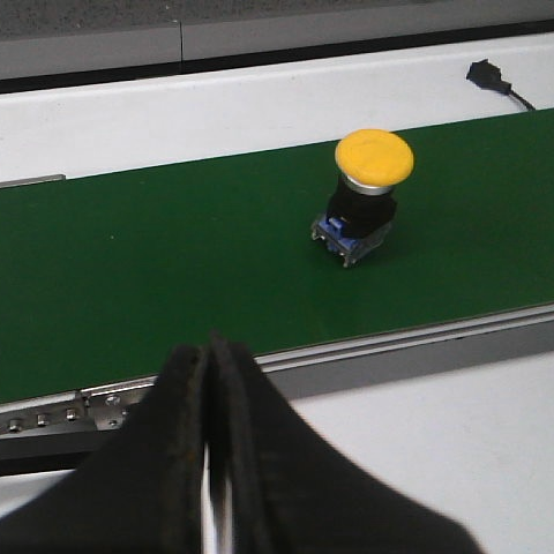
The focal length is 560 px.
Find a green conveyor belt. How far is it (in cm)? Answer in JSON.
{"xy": [74, 279], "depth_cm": 32.9}
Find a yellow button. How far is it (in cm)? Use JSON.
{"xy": [372, 156], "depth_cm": 27.6}
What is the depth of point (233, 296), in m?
0.321
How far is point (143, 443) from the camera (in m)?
0.077
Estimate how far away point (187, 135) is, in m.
0.498
